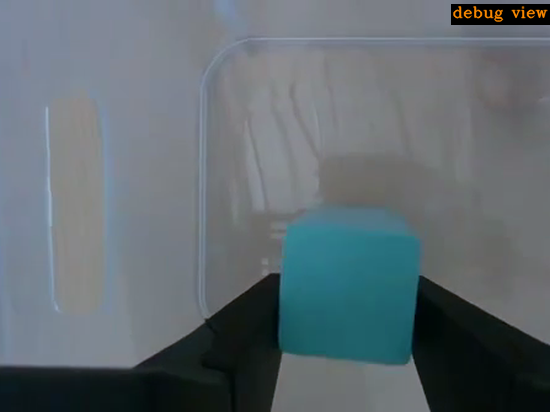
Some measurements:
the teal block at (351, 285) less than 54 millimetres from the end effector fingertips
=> yes
